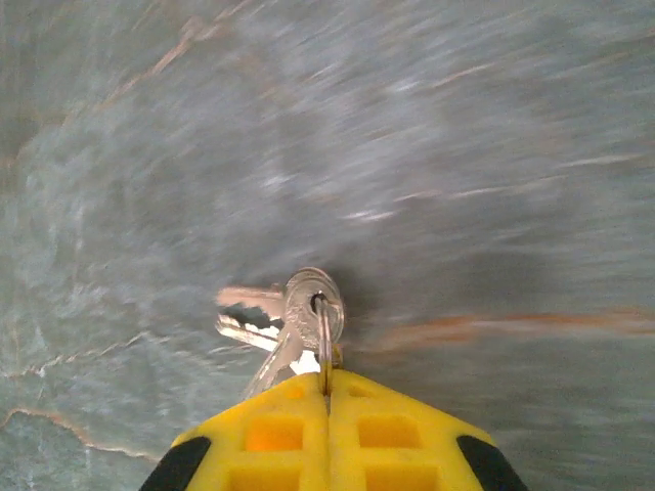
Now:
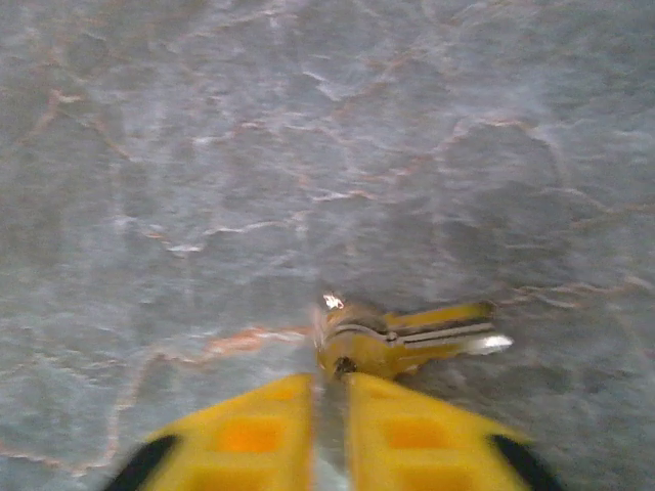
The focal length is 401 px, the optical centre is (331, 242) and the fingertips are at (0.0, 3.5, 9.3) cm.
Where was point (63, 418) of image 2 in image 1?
[175, 409]
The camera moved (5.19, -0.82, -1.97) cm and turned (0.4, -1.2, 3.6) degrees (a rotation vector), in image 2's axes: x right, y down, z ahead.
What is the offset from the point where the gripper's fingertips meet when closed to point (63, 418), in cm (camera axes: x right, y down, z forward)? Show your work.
In image 1: (175, 409)
Lens distortion: small
With the camera's turn undone = (175, 409) rotated by (-0.4, 1.2, -3.6) degrees = (195, 420)
Disparity in x = 195 - 63 = 132 px
Pixels from centre = 195 - 331 = -136 px
Depth = (focal length * move right - pixels from centre * move ahead) / disparity = (401 * 5.19 - (-136) * (-1.97)) / 132 = (2081.19 - 267.92) / 132 = 1813.27 / 132 = 13.7 cm
Right of the camera ≈ -9.3 cm
Down from the camera ≈ 6.1 cm
Offset = (right, down, depth) - fingertips = (-9.3, 6.1, 13.7) - (0.0, 3.5, 9.3) = (-9.3, 2.6, 4.4) cm
Is that point where the fingertips would close? no
